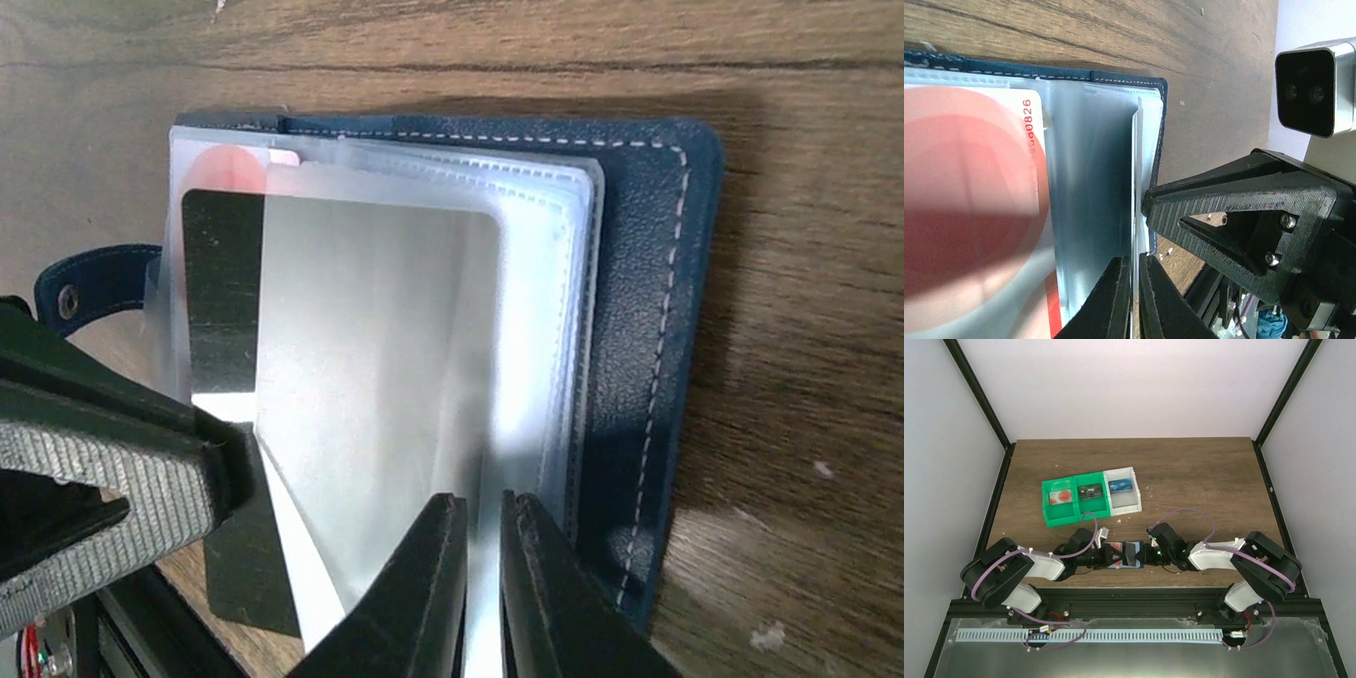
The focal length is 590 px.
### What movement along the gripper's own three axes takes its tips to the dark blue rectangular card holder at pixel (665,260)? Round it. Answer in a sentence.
In the end effector's own frame, reaching the dark blue rectangular card holder at pixel (665,260) takes a move of 0.02 metres right, 0.05 metres up and 0.00 metres forward.

